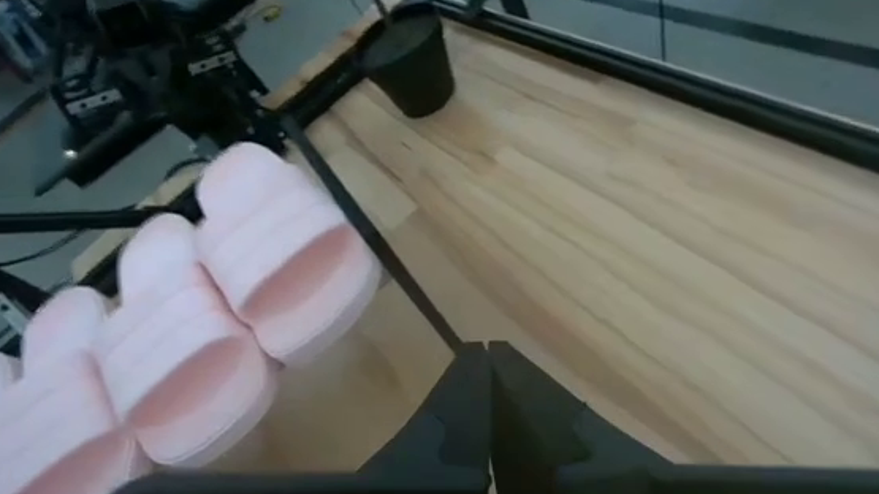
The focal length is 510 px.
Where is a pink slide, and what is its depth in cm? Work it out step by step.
Position in the image: (289, 258)
Endpoints: (223, 291), (334, 204)
Apparent size = sqrt((334 - 223)**2 + (291 - 204)**2) = 141 px
Real size ~ 8.9 cm
Depth = focal length * real size / apparent size = 510 * 8.9 / 141 = 32.2 cm
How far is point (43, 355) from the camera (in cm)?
39.5
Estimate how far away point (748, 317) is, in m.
0.373
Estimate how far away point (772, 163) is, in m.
0.433
